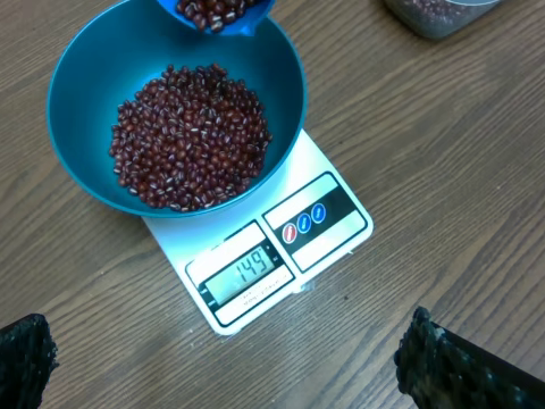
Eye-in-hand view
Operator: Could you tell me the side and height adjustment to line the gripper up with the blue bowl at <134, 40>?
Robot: left by 76 mm, then up by 62 mm
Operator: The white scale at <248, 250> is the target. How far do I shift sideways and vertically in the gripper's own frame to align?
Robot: right by 12 mm, then down by 87 mm
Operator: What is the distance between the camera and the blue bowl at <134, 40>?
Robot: 283 mm
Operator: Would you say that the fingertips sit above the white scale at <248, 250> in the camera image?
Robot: no
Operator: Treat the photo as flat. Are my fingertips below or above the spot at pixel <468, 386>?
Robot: above
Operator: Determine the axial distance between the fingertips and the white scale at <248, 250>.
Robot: 175 mm
